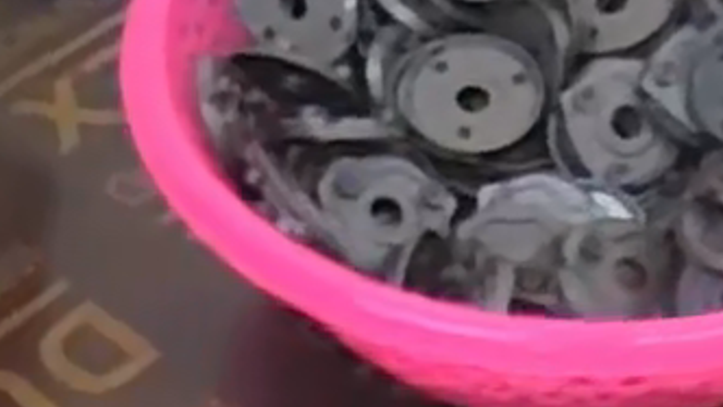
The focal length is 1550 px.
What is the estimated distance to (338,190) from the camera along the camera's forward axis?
1.510 feet

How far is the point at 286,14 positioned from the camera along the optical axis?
19.34 inches

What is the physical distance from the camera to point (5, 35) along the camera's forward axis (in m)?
0.614

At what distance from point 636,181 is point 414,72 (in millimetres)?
77

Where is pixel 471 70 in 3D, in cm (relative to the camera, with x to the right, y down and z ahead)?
(3.5, -4.2, 48.6)

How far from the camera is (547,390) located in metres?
0.392

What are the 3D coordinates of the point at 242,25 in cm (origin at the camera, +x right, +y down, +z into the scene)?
(-3.6, -5.5, 48.1)

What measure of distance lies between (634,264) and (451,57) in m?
0.090

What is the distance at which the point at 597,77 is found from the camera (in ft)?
1.564

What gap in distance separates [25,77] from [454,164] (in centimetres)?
19.4

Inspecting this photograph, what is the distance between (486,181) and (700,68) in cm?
7.3

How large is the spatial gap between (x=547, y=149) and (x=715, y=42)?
0.197 ft

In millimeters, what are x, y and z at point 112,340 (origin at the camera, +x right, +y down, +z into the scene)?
(-78, 43, 490)

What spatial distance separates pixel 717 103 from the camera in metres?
0.459

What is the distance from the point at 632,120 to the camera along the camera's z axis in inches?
18.93

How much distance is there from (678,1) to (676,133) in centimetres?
4.3

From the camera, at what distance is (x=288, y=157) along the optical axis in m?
0.474

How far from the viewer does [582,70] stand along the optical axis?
480 millimetres
